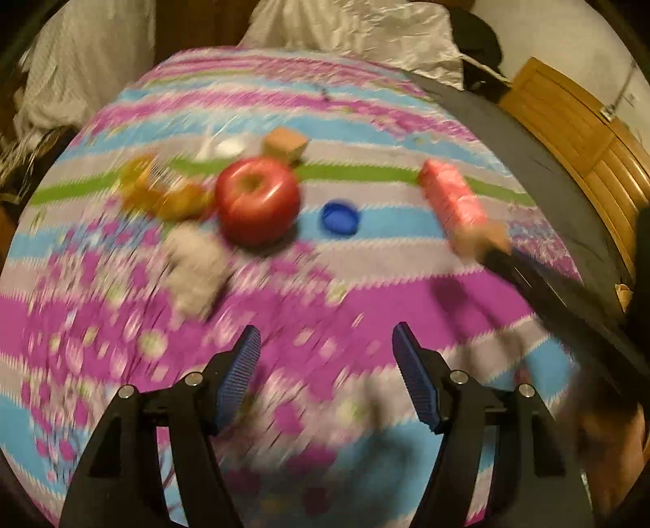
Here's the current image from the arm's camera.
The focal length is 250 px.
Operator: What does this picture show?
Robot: A two-jawed gripper hovers over a colourful striped and floral cloth with an apple and several small items on it, while a hand at the right holds a pinkish-red box.
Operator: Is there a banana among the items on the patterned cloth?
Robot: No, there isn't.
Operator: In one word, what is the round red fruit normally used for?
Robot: Eating
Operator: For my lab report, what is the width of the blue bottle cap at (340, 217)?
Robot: 4.0 centimeters.
